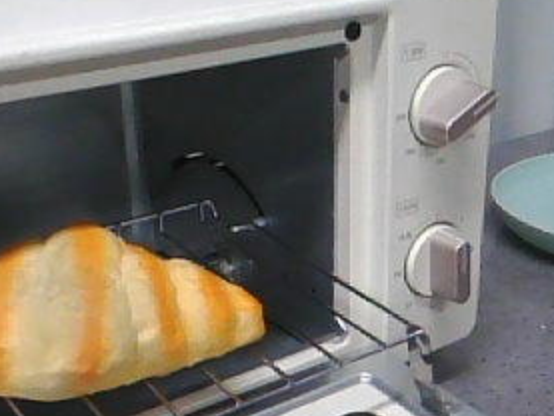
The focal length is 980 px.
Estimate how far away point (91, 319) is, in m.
0.341
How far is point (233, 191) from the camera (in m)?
0.490
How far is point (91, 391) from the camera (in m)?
0.346
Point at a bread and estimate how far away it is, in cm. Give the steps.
Pixel: (69, 315)
Opposite edges: (19, 244), (59, 399)
Apparent size = √((59 − 19)² + (399 − 244)²) = 160 px
Actual size ≈ 6.0 cm
Depth = focal length × actual size ÷ apparent size = 980 × 6.0 ÷ 160 = 36.8 cm
